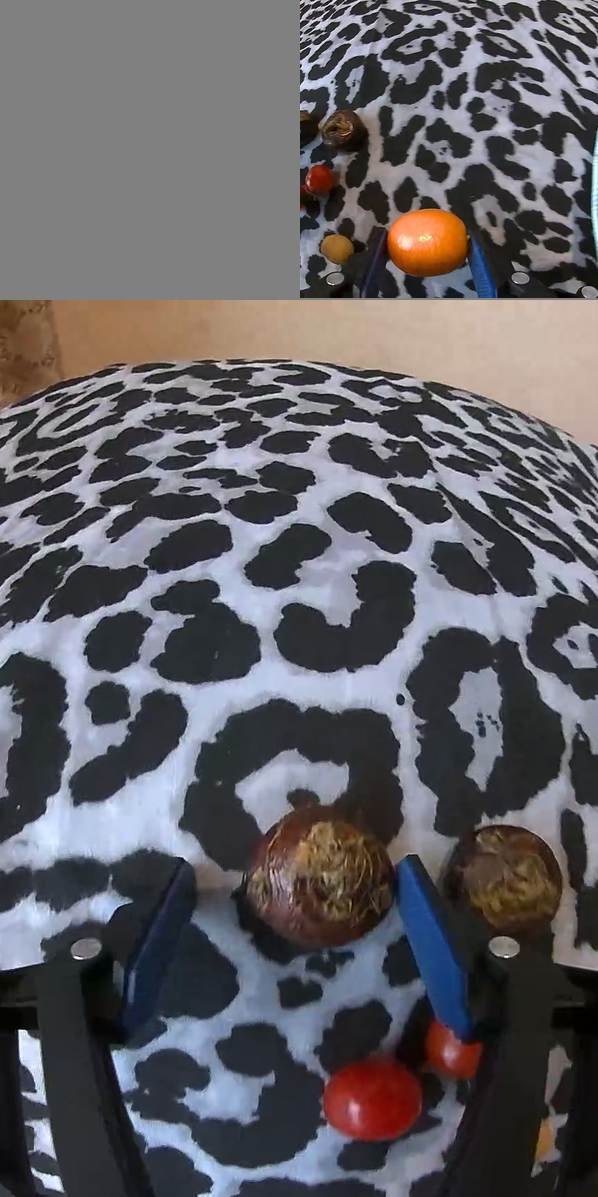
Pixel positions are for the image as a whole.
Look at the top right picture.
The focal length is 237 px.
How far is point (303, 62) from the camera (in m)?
0.263
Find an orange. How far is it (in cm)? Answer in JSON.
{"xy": [427, 242], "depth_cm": 10.1}
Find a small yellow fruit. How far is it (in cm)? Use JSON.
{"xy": [337, 249], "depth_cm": 17.0}
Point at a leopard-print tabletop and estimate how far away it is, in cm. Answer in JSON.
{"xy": [467, 77], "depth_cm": 20.5}
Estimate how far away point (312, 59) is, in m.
0.260
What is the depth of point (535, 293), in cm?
6.4
